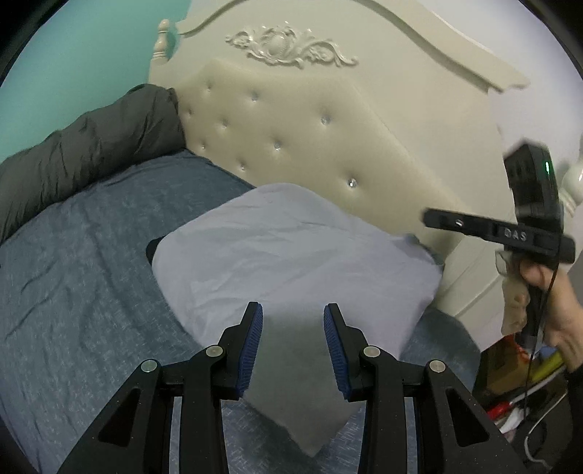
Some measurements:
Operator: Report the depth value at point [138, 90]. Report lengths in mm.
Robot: 470 millimetres from the camera.
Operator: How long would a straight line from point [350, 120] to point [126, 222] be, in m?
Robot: Roughly 0.537 metres in a straight line.
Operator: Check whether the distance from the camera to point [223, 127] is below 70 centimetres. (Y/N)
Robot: Y
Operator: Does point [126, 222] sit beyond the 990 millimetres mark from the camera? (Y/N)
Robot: N
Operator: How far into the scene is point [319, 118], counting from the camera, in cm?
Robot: Around 38.9 centimetres.
